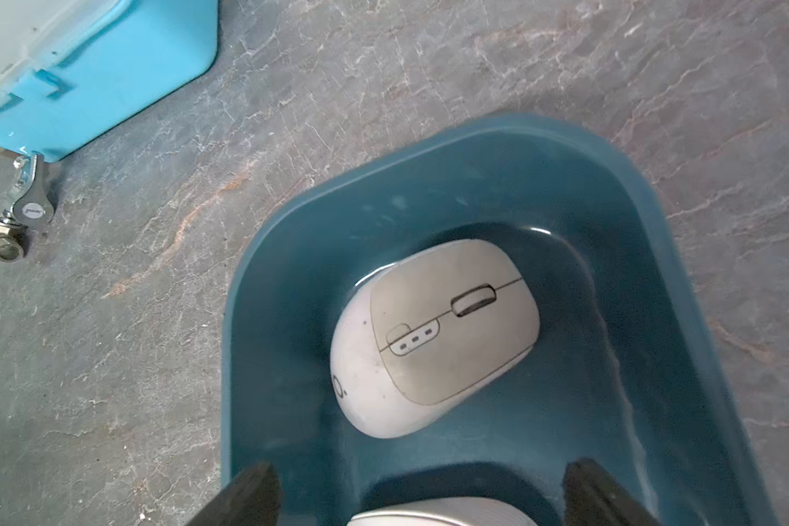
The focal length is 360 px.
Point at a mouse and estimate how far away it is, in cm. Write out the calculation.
Location: (437, 327)
Endpoints: (335, 395), (517, 270)
Span in the image = sqrt((517 - 335)^2 + (395 - 270)^2) = 221 px
Real span: about 9.8 cm
Distance = focal length * real span / span in the image = 360 * 9.8 / 221 = 16.0 cm
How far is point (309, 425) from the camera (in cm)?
17.5
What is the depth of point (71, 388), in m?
0.301
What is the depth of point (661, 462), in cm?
13.1
